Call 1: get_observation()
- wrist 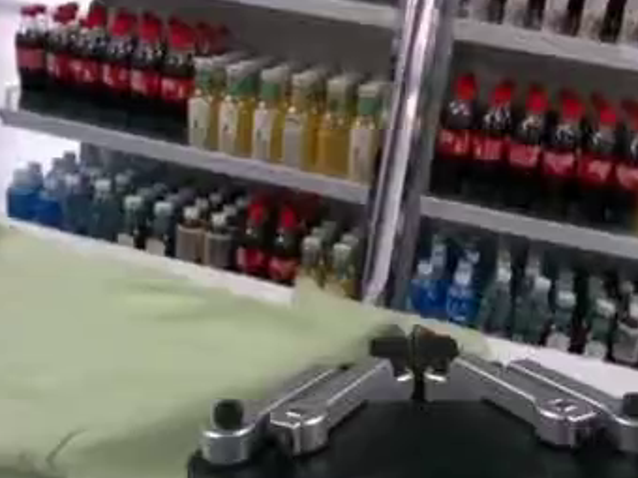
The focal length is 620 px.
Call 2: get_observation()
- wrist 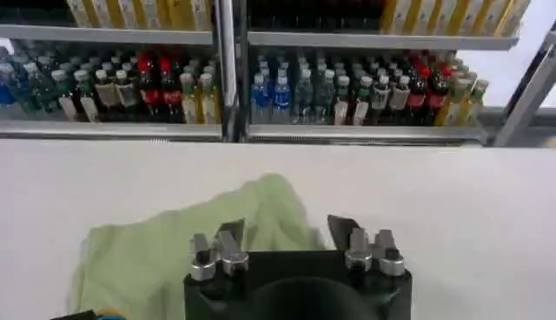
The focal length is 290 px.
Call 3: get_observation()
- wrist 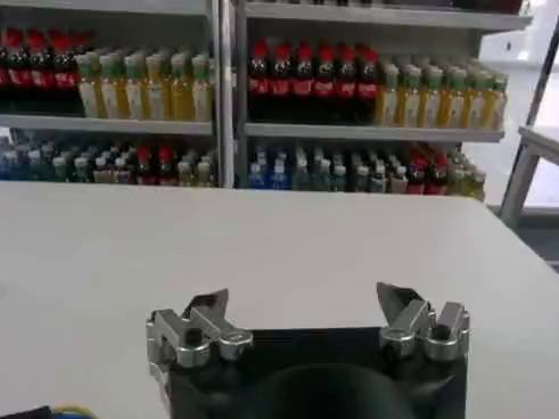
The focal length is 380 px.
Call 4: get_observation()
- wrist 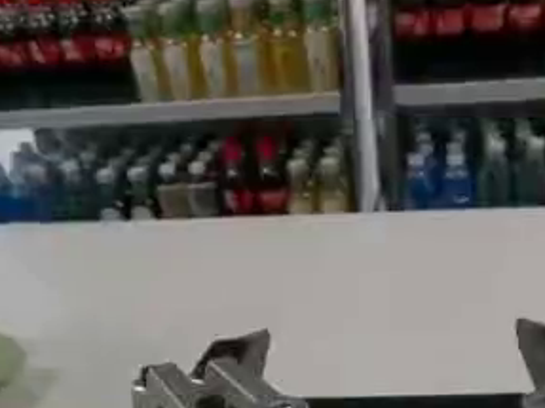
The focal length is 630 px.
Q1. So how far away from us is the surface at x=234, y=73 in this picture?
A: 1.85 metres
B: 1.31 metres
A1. B

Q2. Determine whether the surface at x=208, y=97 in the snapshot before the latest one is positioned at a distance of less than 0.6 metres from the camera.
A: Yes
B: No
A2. B

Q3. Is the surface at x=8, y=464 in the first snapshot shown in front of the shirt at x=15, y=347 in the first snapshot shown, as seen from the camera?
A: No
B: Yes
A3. B

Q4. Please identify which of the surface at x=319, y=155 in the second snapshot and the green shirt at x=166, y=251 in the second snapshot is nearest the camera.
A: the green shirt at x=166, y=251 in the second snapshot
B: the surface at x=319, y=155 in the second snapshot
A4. A

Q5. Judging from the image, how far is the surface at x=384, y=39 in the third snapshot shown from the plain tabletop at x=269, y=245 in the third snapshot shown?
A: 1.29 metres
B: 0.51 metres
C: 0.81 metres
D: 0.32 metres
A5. A

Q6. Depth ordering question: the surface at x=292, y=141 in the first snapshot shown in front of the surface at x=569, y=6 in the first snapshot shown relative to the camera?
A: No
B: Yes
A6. A

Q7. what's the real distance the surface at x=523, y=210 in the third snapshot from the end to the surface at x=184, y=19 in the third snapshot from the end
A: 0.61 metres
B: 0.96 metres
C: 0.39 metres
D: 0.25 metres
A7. B

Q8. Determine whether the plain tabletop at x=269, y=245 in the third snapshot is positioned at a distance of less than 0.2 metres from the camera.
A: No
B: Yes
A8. A

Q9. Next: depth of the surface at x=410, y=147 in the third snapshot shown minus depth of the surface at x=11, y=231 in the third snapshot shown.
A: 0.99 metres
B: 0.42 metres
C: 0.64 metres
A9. A

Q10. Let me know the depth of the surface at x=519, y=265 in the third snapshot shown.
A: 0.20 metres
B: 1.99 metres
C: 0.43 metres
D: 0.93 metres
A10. C

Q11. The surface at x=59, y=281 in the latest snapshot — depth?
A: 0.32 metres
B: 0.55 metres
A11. B

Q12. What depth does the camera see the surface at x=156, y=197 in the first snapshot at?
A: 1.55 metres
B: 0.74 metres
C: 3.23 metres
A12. A

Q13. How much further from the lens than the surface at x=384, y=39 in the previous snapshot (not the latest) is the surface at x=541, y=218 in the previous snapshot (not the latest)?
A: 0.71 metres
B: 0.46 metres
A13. A

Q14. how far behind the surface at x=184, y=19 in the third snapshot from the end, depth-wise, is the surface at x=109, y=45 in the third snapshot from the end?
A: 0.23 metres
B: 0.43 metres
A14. A

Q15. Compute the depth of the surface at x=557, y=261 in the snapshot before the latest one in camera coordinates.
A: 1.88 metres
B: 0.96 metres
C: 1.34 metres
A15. A

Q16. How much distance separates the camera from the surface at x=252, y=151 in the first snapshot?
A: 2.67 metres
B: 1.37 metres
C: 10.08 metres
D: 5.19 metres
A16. B

